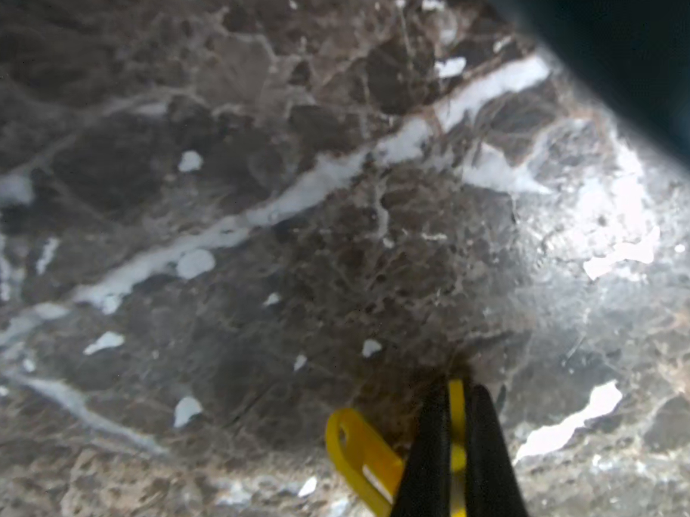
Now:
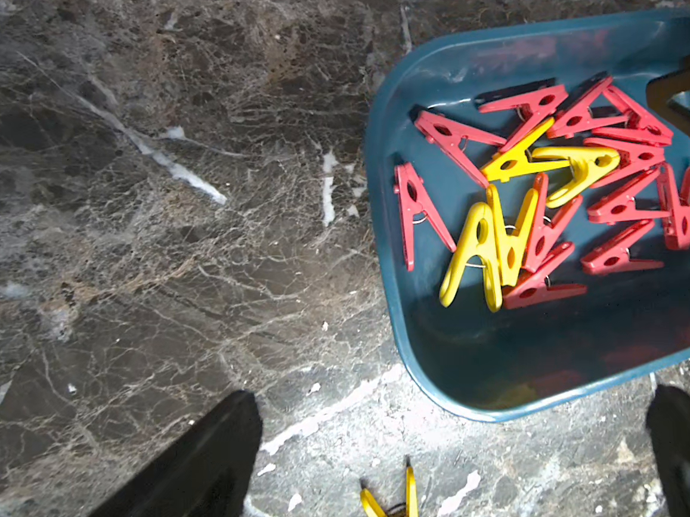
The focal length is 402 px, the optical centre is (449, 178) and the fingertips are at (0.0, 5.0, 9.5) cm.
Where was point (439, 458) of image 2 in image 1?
[526, 351]
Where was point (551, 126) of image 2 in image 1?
out of view
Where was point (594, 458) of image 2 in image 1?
out of view
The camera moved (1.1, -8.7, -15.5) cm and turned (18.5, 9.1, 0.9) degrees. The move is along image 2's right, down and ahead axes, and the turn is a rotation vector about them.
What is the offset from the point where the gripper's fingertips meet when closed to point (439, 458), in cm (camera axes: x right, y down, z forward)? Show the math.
In image 1: (526, 351)
Lens distortion: small, but non-square pixels can throw off triangulation
Depth by eye ~ 23.7 cm
Right of the camera ~ -0.6 cm
Down from the camera ~ 15.5 cm
Offset = (right, down, depth) - fingertips = (-0.6, 15.5, 23.7) - (0.0, 5.0, 9.5) = (-0.6, 10.5, 14.2) cm
Between the fingers? no
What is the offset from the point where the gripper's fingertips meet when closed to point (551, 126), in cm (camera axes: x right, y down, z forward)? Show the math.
In image 1: out of view, so can't triangulate
Depth by eye ~ 25.0 cm
Right of the camera ~ 6.4 cm
Down from the camera ~ -3.0 cm
Offset = (right, down, depth) - fingertips = (6.4, -3.0, 25.0) - (0.0, 5.0, 9.5) = (6.4, -8.0, 15.5) cm
Between the fingers? no
